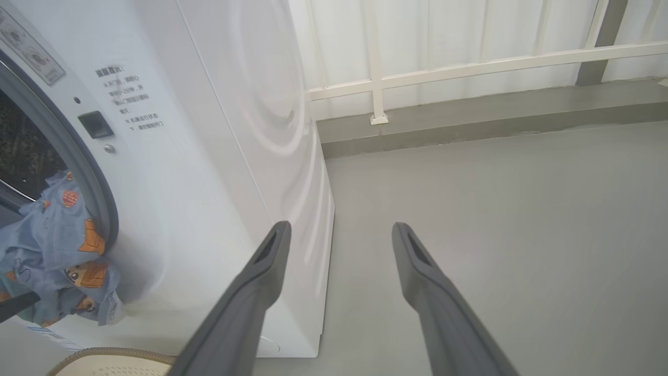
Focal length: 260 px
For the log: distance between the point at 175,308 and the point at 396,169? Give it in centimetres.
Roughly 75.3 cm in a straight line.

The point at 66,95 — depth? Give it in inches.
7.6 in, roughly.

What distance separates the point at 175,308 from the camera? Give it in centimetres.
I'd estimate 34.4 cm.

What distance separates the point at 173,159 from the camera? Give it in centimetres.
I'd say 20.1 cm.

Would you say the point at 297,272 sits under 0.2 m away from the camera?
Nope

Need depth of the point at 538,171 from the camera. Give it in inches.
Depth: 29.6 in.

